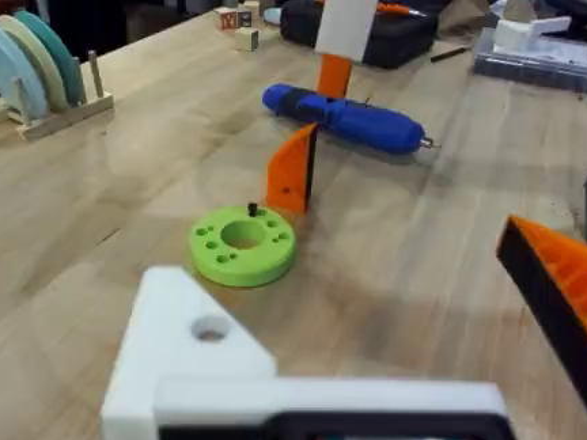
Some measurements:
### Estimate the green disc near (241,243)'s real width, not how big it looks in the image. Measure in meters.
0.08 m

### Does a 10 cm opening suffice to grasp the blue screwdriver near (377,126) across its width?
yes

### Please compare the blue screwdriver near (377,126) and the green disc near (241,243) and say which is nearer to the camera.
the green disc

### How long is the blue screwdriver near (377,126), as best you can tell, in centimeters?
22 cm

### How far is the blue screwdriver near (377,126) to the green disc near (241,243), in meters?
0.23 m

